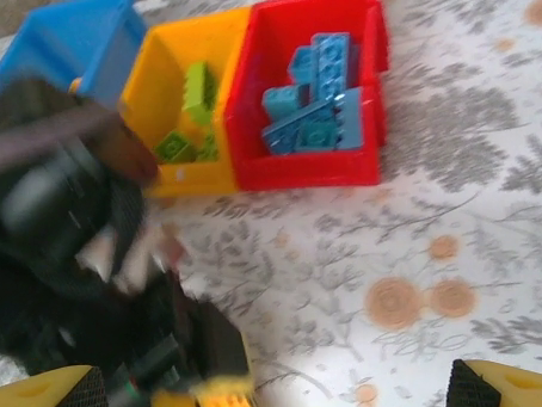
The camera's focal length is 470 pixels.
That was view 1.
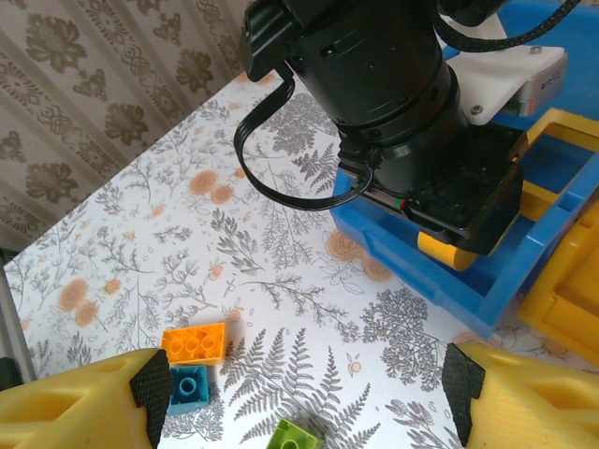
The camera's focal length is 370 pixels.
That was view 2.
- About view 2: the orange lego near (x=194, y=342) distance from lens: 13 inches
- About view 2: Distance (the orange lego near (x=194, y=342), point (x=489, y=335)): 10 inches
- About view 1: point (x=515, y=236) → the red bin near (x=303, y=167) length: 6 inches
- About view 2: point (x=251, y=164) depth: 18 inches
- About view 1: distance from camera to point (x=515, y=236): 13 inches
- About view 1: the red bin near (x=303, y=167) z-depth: 15 inches
